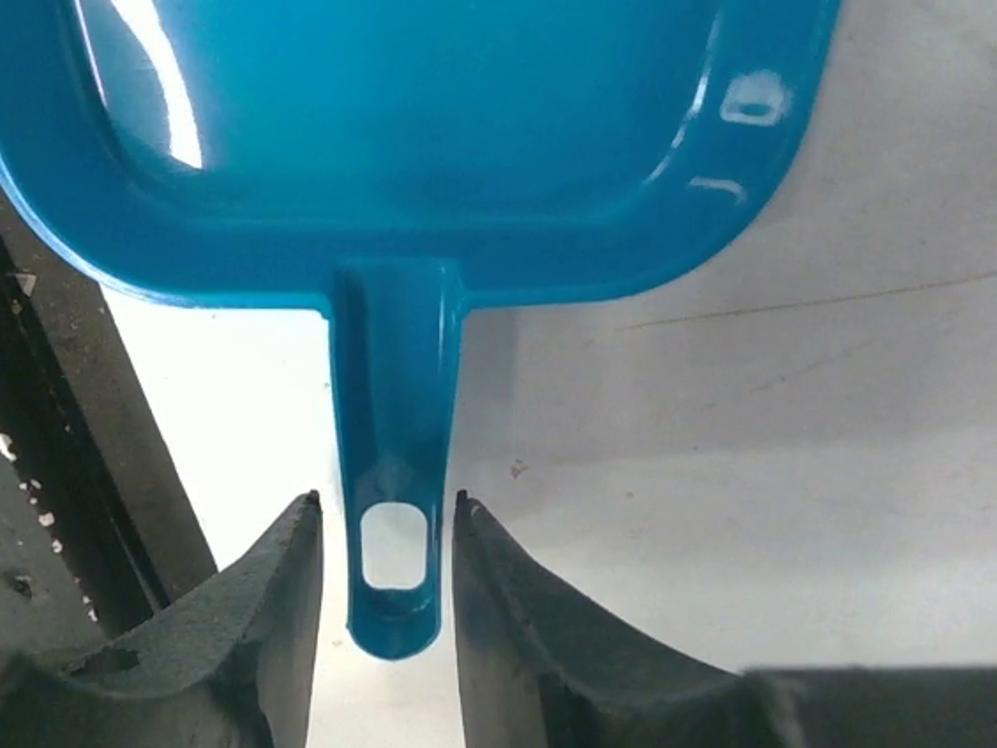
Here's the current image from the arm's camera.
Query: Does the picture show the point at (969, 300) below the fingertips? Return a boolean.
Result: False.
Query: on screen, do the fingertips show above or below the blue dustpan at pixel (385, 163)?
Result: Below.
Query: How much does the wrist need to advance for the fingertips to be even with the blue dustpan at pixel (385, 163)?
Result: 0.033 meters.
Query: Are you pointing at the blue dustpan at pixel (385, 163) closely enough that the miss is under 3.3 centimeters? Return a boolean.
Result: False
